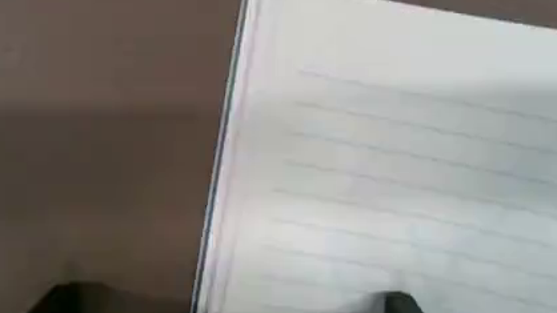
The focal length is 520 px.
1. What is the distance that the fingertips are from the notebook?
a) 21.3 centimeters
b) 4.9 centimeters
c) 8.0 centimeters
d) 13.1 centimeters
c) 8.0 centimeters
